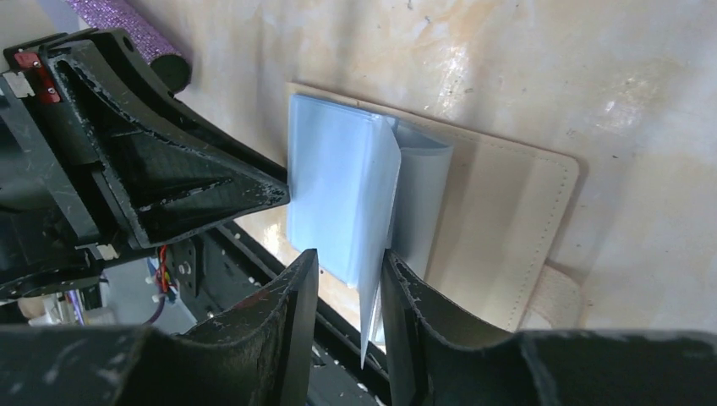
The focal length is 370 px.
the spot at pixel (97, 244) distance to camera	17.4 centimeters
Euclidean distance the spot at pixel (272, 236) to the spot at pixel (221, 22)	15.4 centimeters
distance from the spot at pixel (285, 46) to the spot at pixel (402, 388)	19.5 centimeters
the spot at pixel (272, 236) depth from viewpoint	26.7 centimeters
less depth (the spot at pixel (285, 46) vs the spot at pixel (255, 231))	the spot at pixel (285, 46)
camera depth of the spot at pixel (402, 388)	8.6 centimeters
